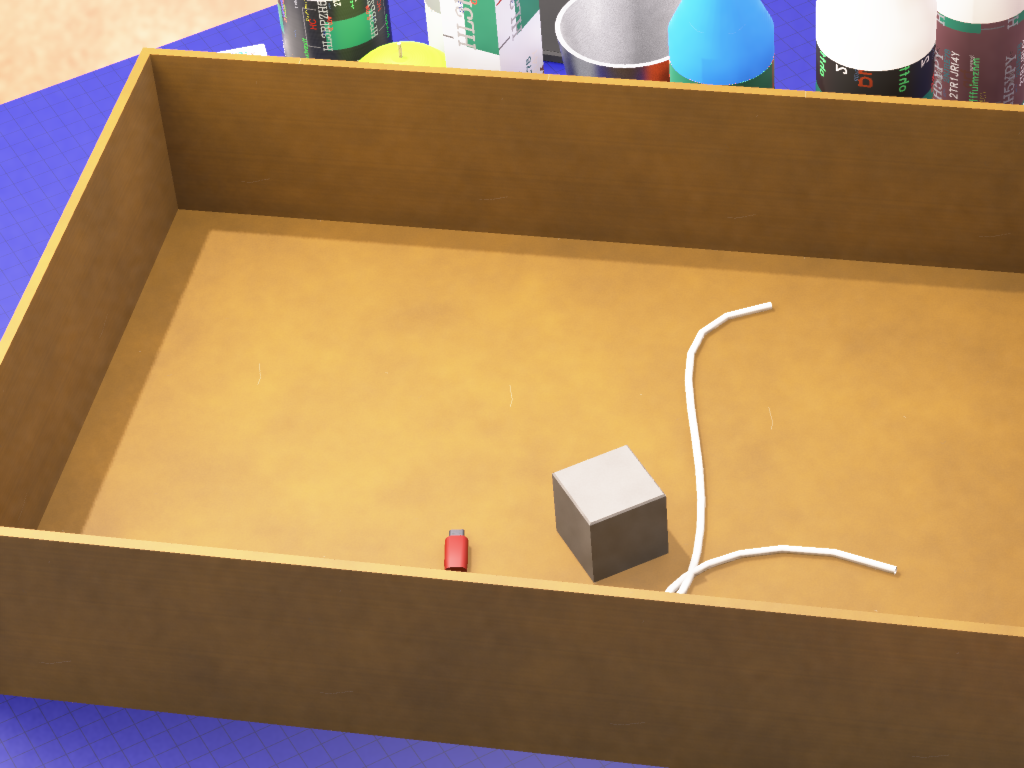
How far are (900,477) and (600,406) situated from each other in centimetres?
17.5

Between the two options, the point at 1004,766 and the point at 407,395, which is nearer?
the point at 1004,766

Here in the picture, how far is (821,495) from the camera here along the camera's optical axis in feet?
5.204

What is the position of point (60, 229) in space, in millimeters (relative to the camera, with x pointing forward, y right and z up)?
(1612, -247, 85)

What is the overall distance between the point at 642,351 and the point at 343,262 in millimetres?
199

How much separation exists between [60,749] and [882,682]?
1.377 ft

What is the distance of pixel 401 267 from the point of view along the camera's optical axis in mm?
1751

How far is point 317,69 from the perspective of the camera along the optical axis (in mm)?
1711

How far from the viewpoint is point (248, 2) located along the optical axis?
315.5 centimetres

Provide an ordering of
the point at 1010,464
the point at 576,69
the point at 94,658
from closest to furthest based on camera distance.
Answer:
the point at 94,658
the point at 1010,464
the point at 576,69

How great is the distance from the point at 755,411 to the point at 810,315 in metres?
0.087

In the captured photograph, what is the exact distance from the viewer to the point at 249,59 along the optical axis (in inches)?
67.61

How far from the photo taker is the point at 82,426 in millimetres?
1666

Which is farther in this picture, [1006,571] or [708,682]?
[1006,571]

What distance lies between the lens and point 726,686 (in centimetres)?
140.8

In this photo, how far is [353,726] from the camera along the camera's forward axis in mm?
1484

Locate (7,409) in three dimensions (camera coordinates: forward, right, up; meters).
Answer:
(1.548, -0.265, -0.013)
